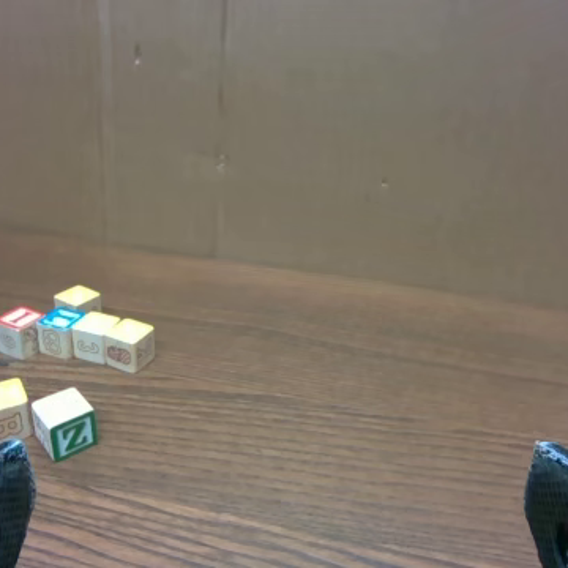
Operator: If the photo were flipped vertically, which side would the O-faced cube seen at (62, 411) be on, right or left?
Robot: left
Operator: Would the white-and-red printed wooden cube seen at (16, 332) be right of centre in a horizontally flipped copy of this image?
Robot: yes
